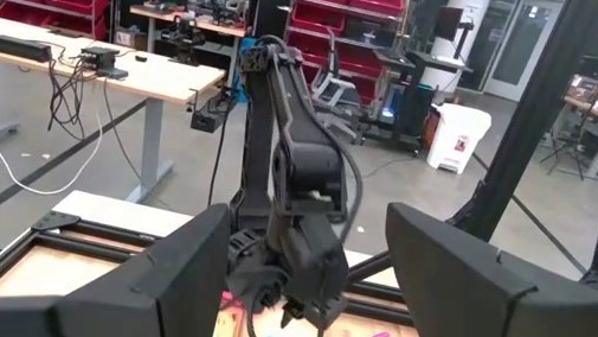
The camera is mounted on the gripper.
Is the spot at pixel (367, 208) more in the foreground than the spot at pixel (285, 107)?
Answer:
no
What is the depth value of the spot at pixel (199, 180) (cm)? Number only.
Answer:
262
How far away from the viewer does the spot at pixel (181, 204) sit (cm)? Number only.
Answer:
233
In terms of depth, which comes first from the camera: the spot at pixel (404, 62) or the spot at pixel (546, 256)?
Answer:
spot at pixel (546, 256)
